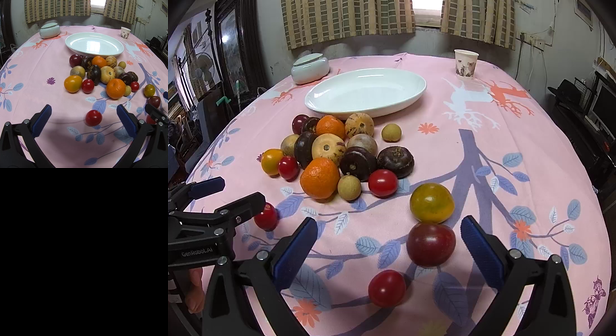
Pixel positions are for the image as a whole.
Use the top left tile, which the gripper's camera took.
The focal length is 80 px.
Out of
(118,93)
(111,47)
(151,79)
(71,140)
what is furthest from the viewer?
(111,47)

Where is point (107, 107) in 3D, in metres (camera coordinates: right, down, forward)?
(0.053, 0.052, 0.166)

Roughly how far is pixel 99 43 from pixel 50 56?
0.779 feet

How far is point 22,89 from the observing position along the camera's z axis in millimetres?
175

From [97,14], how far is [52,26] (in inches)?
31.90

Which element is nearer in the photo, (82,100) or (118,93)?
(118,93)

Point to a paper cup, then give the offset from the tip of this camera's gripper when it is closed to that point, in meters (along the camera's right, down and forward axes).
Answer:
[125,32], offset (0.280, -0.372, 0.263)

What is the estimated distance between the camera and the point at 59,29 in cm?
40.8

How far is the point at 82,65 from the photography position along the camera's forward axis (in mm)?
216

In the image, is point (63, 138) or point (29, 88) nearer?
point (63, 138)

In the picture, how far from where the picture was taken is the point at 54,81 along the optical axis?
0.674ft

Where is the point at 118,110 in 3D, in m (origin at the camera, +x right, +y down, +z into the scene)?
(0.050, 0.039, 0.105)

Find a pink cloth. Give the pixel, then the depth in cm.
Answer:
[25,77], 20.2 cm

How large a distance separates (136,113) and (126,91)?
0.064 m

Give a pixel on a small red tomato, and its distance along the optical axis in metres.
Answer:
(93,118), 0.131 metres

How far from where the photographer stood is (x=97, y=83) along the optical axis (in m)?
0.193

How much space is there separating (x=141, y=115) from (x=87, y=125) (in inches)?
5.40

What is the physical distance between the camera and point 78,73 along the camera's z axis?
0.637ft

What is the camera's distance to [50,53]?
0.280 meters

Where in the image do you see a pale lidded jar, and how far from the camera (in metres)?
(49, 31), 0.361 metres

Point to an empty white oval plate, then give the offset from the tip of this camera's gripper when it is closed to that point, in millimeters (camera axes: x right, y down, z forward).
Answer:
(94, 44), offset (49, -212, 201)

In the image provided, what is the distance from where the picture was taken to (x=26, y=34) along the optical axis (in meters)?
0.851
